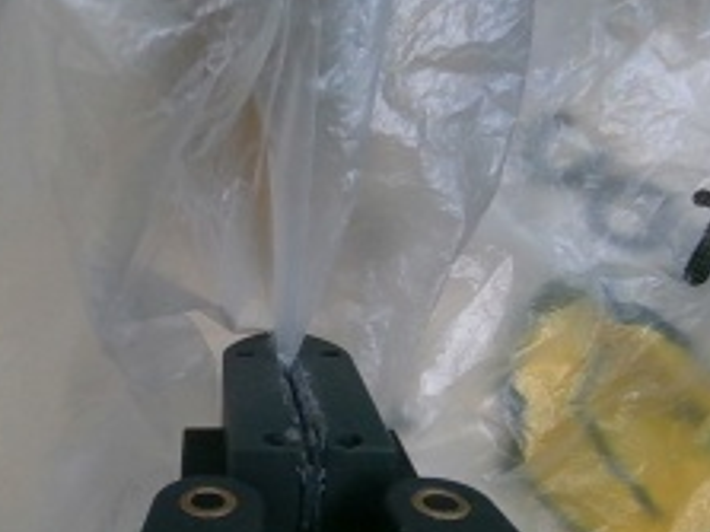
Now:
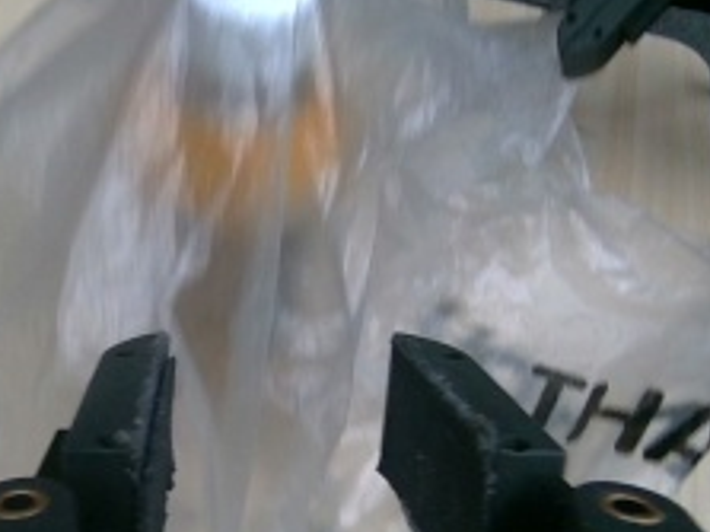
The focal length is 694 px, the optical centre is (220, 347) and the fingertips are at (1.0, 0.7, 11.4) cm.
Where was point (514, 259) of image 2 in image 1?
[675, 43]
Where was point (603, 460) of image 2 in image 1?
out of view
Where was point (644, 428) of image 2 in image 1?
out of view
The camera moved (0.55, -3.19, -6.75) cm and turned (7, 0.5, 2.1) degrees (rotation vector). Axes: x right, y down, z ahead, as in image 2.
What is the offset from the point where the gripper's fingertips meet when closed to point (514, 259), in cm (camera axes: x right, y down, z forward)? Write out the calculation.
Match in image 1: (675, 43)
Lens distortion: small
Corrected for the turn = (675, 43) rotated by (-7, -0.5, -2.1) degrees = (637, 125)
Disparity in y = 125 - 259 = -134 px
Pixels from centre = 125 - 347 = -222 px
Depth = (focal length × move down - pixels from centre × move ahead) / disparity = (694 × (-3.19) - (-222) × (-6.75)) / (-134) = (-2213.86 - 1498.5) / (-134) = -3712.36 / (-134) = 27.7 cm
Right of the camera = (x - centre x) × depth / focal length = (514 - 220) × 27.7 / 694 = 11.7 cm
Down from the camera = (y - centre y) × depth / focal length = (259 - 347) × 27.7 / 694 = -3.5 cm
Offset = (right, down, depth) - fingertips = (11.7, -3.5, 27.7) - (1.0, 0.7, 11.4) = (10.7, -4.2, 16.3) cm
Between the fingers? no
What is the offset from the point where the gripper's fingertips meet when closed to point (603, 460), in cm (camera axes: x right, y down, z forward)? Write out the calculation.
Match in image 1: out of view, so can't triangulate
Depth ≈ 23.0 cm
Right of the camera = (x - centre x) × depth / focal length = (603 - 220) × 23.0 / 694 = 12.7 cm
Down from the camera = (y - centre y) × depth / focal length = (460 - 347) × 23.0 / 694 = 3.7 cm
Offset = (right, down, depth) - fingertips = (12.7, 3.7, 23.0) - (1.0, 0.7, 11.4) = (11.7, 3.0, 11.6) cm
Between the fingers? no
